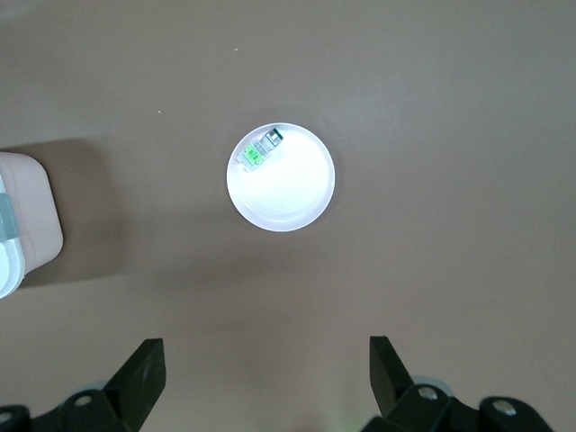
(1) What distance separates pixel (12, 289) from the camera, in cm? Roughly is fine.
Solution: Its depth is about 50 centimetres.
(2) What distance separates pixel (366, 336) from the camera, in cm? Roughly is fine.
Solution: Its depth is about 66 centimetres.
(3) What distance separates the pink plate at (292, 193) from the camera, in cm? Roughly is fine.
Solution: Its depth is about 61 centimetres.
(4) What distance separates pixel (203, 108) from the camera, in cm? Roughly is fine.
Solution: Its depth is about 60 centimetres.
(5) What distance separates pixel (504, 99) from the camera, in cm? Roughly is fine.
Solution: Its depth is about 58 centimetres.
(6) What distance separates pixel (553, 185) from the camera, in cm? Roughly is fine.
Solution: Its depth is about 60 centimetres.
